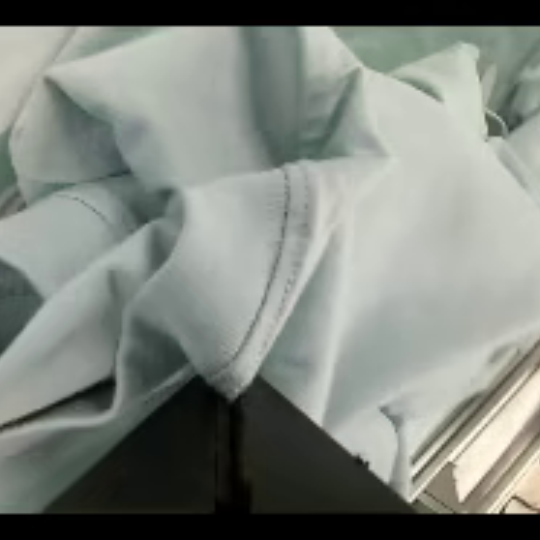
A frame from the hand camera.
[request] Work out how far the spot at pixel (42, 103) is from the camera's viewpoint.
[reply] Approx. 7.3 in.
[request] What's the z-distance of the spot at pixel (36, 114) from the camera?
[reply] Approx. 7.3 in.
[request] Distance of the spot at pixel (515, 375) from the lens?
[reply] Approx. 20.1 in.
[request] What depth does the camera see the spot at pixel (100, 97) at?
[reply] Approx. 7.2 in.
